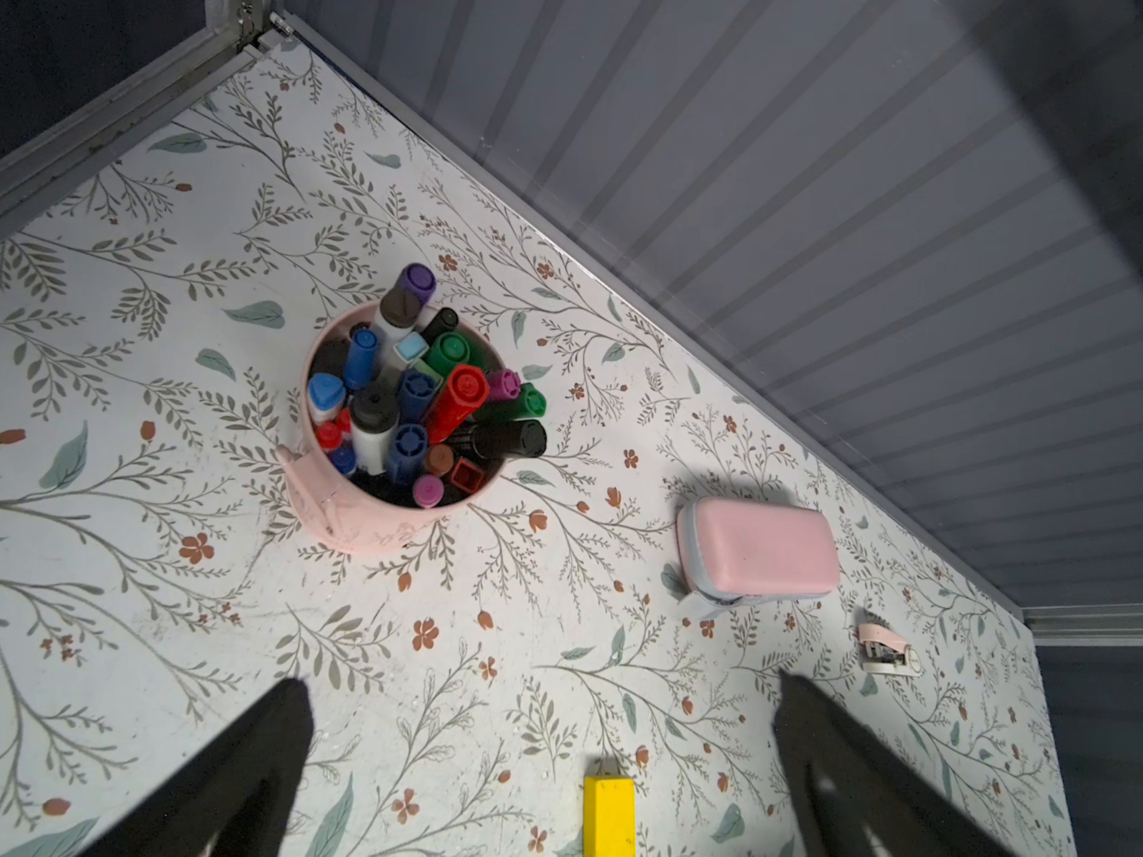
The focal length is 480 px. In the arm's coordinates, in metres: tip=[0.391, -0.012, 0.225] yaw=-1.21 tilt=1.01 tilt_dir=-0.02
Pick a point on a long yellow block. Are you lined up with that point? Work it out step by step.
Long yellow block: at (609, 793)
Spot straight below the gripper: (348, 680)
Error right in the picture ≈ 0.157 m
Error up in the picture ≈ -0.059 m
Picture right, in the arm's axes = (cos(yaw), sin(yaw)) = (cos(-1.21), sin(-1.21)) = (0.353, -0.936)
Picture up, in the arm's axes = (-sin(yaw), cos(yaw)) = (0.936, 0.353)
Move = error right · picture right + error up · picture up = 0.157 · (0.353, -0.936) + (-0.059) · (0.936, 0.353) = (0.000, -0.168) m
Target = tip + move = (0.391, -0.012) + (0.000, -0.168) = (0.391, -0.180) m
Length of the move = √(0.000² + (-0.168)²) = 0.168 m
Lined up (within 0.02 m)? 0.168 ≥ 0.02, so no
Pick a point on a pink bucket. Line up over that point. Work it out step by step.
Pink bucket: at (318, 495)
Spot straight below the gripper: (348, 680)
Error right in the picture ≈ -0.038 m
Error up in the picture ≈ 0.064 m
Picture right, in the arm's axes = (cos(yaw), sin(yaw)) = (cos(-1.21), sin(-1.21)) = (0.353, -0.936)
Picture up, in the arm's axes = (-sin(yaw), cos(yaw)) = (0.936, 0.353)
Move = error right · picture right + error up · picture up = -0.038 · (0.353, -0.936) + 0.064 · (0.936, 0.353) = (0.046, 0.058) m
Target = tip + move = (0.391, -0.012) + (0.046, 0.058) = (0.437, 0.046) m
Length of the move = √(0.046² + 0.058²) = 0.074 m
Lined up before moving (within 0.02 m)? 0.074 ≥ 0.02, so no
